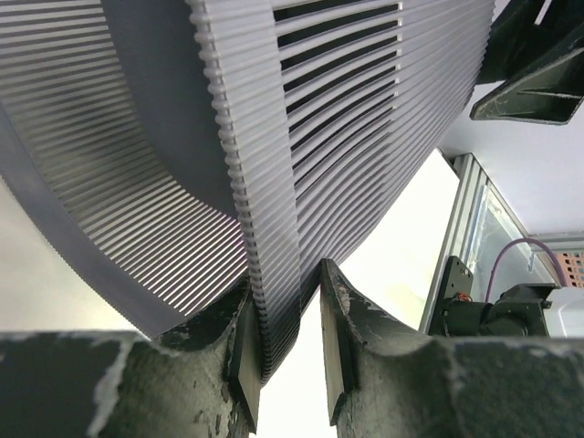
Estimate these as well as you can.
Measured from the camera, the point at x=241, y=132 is 9 centimeters away.
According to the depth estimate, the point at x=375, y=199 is 18 centimeters from the camera.
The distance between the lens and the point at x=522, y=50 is 31 centimeters.
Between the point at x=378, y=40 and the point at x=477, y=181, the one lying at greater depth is the point at x=477, y=181.
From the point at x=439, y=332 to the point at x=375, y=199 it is 42 centimeters.
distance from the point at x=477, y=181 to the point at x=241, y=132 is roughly 68 centimeters
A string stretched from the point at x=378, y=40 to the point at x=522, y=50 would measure 25 centimeters.
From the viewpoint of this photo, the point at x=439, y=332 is 51 centimeters away.
